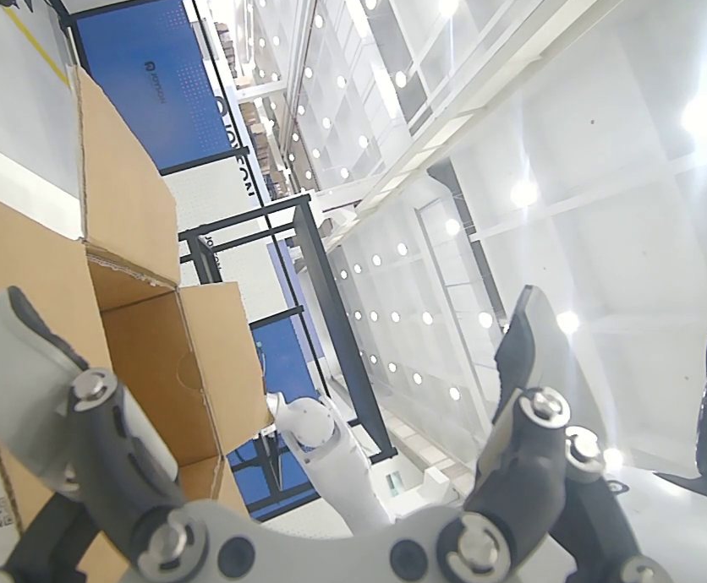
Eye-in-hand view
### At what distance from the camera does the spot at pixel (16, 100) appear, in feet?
6.0ft.

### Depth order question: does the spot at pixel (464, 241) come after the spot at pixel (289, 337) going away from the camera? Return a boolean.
True

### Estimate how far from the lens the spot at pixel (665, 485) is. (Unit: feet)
1.6ft.

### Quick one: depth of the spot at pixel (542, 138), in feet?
16.9ft.

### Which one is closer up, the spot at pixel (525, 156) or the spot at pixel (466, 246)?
The spot at pixel (525, 156).

